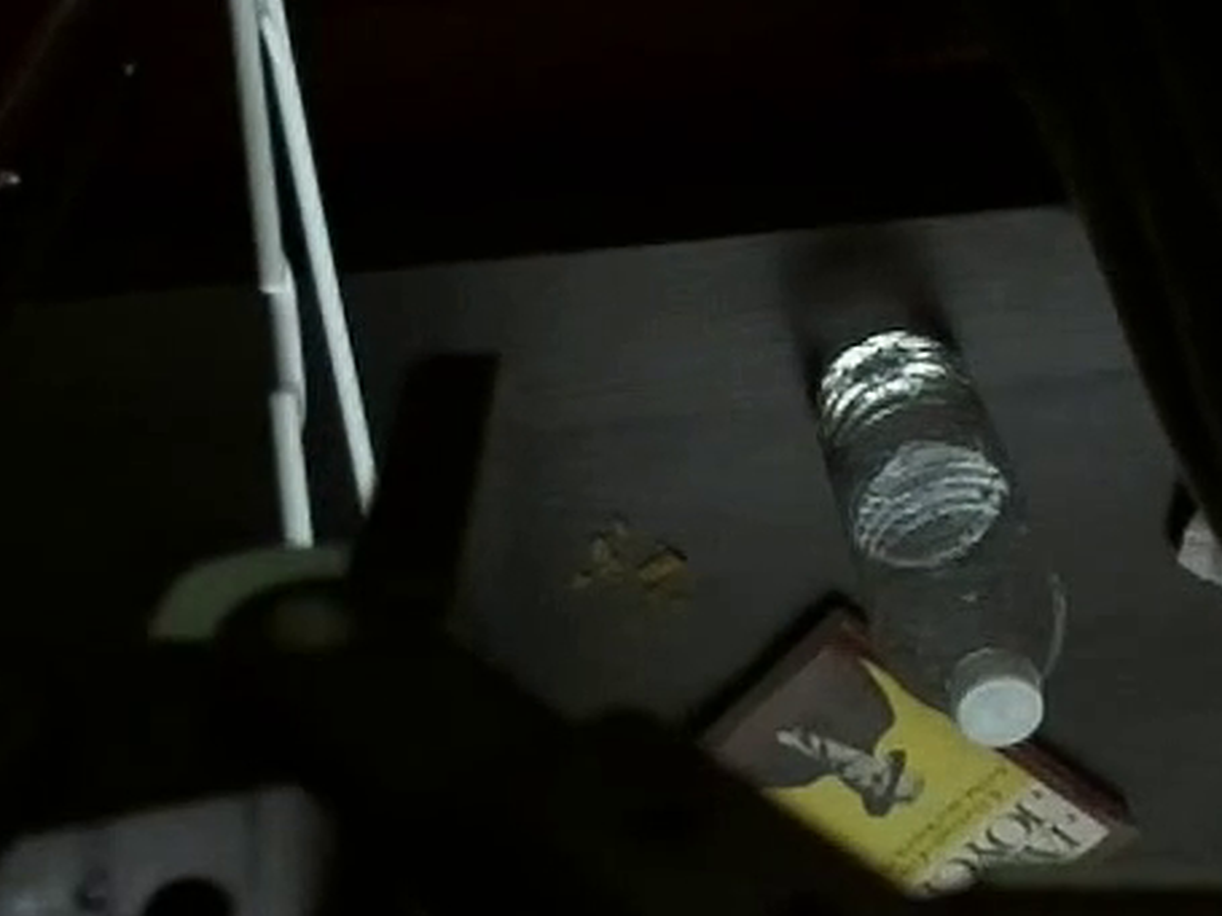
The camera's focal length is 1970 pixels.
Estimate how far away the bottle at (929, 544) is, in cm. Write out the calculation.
True span ≈ 6.4 cm
Edge pixels: (857, 575), (1018, 508)
Span in the image = √((1018 - 857)² + (575 - 508)²) = 174 px
Depth = focal length · true span / span in the image = 1970 · 6.4 / 174 = 72.5 cm
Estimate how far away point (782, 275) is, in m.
0.764
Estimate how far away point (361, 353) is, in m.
0.769
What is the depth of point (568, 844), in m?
0.090
